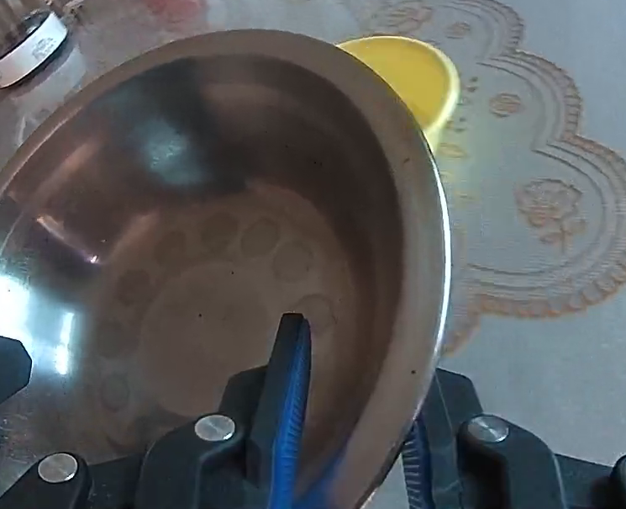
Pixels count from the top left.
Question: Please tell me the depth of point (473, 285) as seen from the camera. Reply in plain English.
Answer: Point (473, 285) appears at a camera distance of 22.9 centimeters.

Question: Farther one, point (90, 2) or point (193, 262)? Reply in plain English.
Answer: Between point (90, 2) and point (193, 262), the object deeper in the scene is point (90, 2).

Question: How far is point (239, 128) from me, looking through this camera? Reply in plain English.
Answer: Point (239, 128) lies at roughly 16.6 centimeters from the camera.

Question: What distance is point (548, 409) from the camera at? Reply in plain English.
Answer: From the viewpoint of this photo, point (548, 409) is 18.5 centimeters away.

